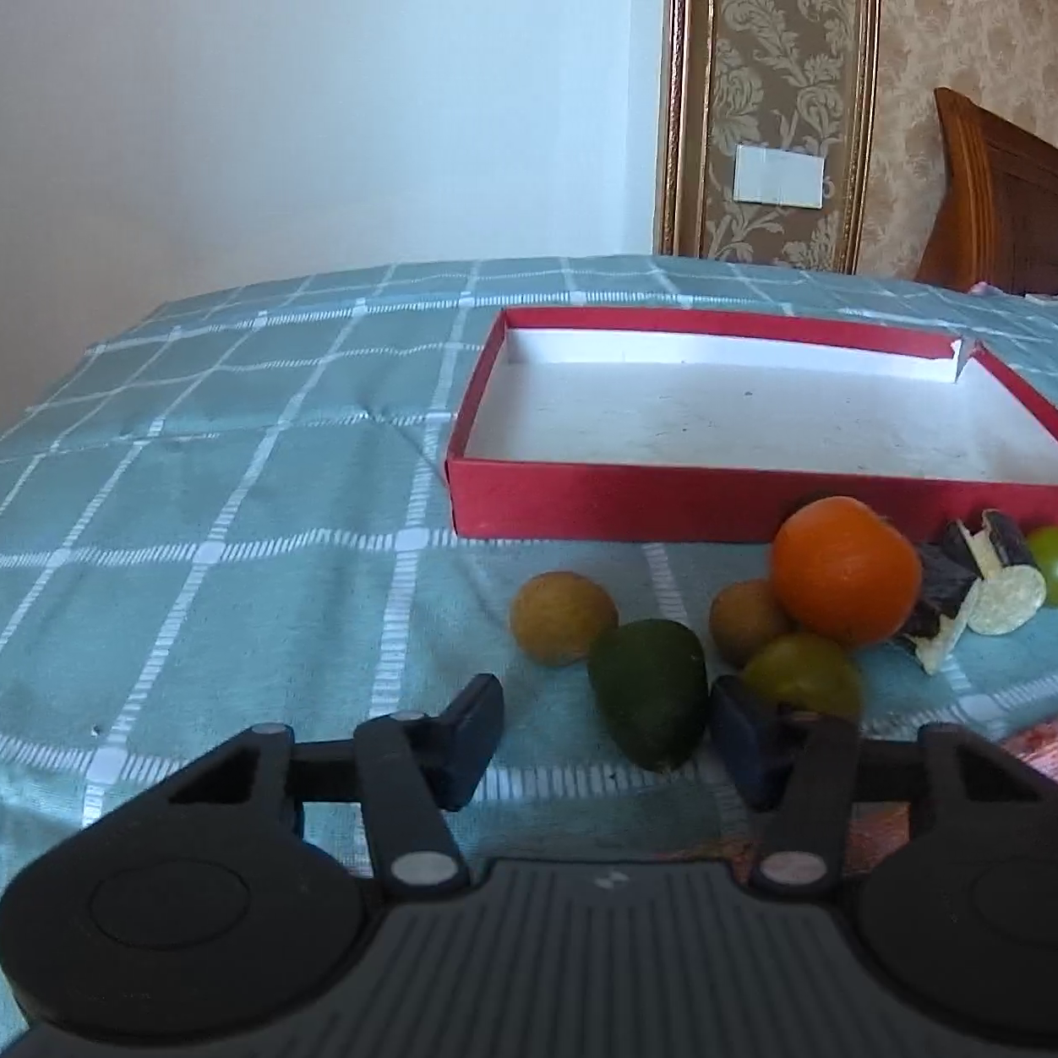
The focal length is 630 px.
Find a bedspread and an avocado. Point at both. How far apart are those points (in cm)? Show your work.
Bedspread: at (211, 539), depth ~ 22.2 cm
Avocado: at (648, 669), depth ~ 14.6 cm
Gap across the image ~ 17.5 cm
Depth gap = 22.2 - 14.6 = 7.6 cm
Distance = sqrt(gap across the image**2 + depth gap**2) = sqrt(17.5**2 + 7.6**2) = 19.1 cm
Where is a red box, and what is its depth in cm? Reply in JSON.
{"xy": [582, 406], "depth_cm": 32.1}
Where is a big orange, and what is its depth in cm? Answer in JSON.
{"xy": [845, 574], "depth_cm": 15.0}
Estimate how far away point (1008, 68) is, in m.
0.904
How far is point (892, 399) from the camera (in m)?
0.355
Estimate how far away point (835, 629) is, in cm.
15.3
